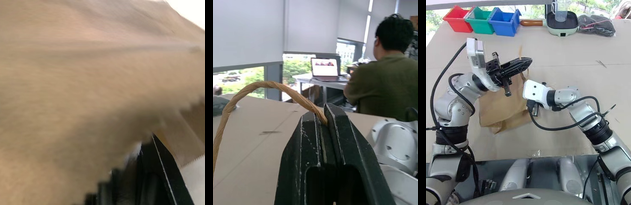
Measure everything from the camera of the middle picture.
- Depth to the handle near [226, 111], please.
- Close to 7.4 cm.
- Depth to point [377, 74], please.
- Close to 88.5 cm.
- Depth to point [398, 22], please.
- Close to 87.3 cm.
- Depth to point [413, 88], please.
- Close to 87.9 cm.
